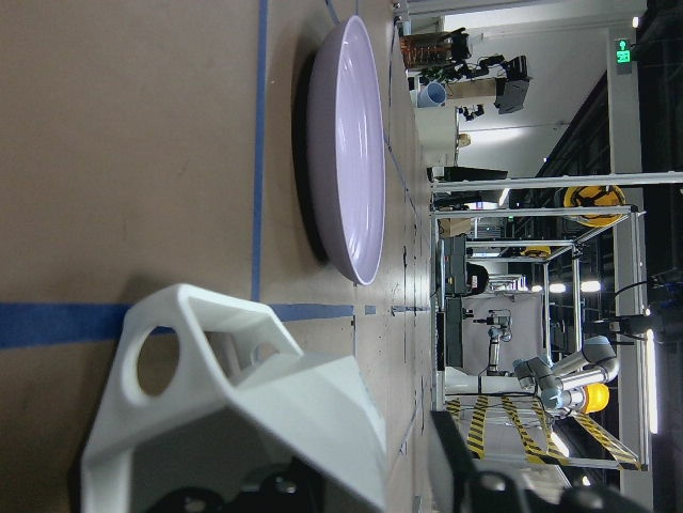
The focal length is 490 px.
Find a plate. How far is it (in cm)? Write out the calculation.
Pixel: (335, 189)
Opposite edges: (337, 25), (354, 282)
Apparent size = √((354 - 337)² + (282 - 25)²) = 258 px
True size ≈ 17.0 cm
Depth = focal length · true size / apparent size = 490 · 17.0 / 258 = 32.3 cm
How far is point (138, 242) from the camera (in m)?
0.151
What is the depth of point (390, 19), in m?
0.757
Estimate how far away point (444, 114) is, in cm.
150.4
